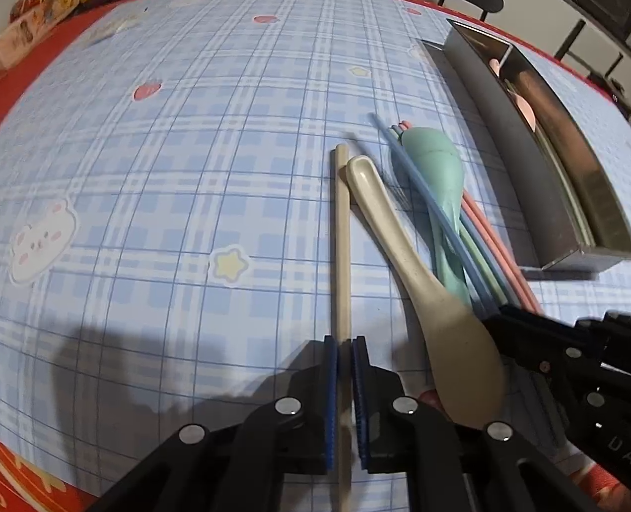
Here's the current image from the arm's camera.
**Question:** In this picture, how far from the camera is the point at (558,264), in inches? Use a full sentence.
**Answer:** The point at (558,264) lies at roughly 6 in from the camera.

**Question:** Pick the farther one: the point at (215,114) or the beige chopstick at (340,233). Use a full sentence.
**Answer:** Out of the point at (215,114) and the beige chopstick at (340,233), the one further from the camera is the point at (215,114).

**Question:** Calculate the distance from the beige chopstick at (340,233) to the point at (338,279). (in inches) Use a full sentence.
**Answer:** The distance from the beige chopstick at (340,233) to the point at (338,279) is 1 in.

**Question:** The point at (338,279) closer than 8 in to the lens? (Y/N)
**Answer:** Y

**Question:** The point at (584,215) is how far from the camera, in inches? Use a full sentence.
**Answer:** Measured from the camera, the point at (584,215) is 7 in away.

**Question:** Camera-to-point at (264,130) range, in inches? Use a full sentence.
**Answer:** The range from the camera to the point at (264,130) is 7 in.

